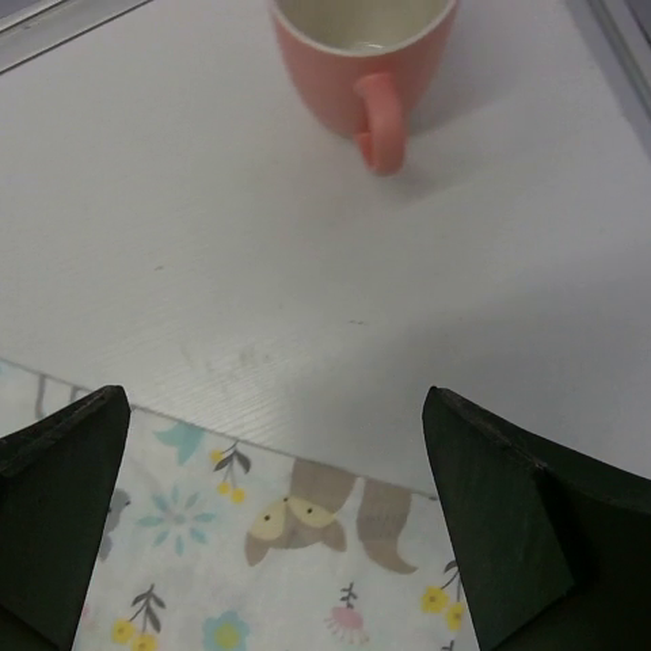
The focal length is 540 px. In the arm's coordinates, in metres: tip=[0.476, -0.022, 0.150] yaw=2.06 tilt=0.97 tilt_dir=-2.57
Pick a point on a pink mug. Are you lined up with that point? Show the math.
Pink mug: at (365, 54)
Going straight down, the gripper lands at: (310, 391)
Error right in the image ~ 0.031 m
Error up in the image ~ 0.132 m
Image right, in the arm's axes = (cos(yaw), sin(yaw)) = (cos(2.06), sin(2.06)) = (-0.470, 0.883)
Image up, in the arm's axes = (-sin(yaw), cos(yaw)) = (-0.883, -0.470)
Move = error right * image right + error up * image up = 0.031 * (-0.470, 0.883) + 0.132 * (-0.883, -0.470) = (-0.131, -0.035) m
Goal = tip + move = (0.476, -0.022) + (-0.131, -0.035) = (0.345, -0.057) m
Length of the move = sqrt((-0.131)**2 + (-0.035)**2) = 0.136 m
Lined up (within 0.02 m)? 0.136 >= 0.02, so no
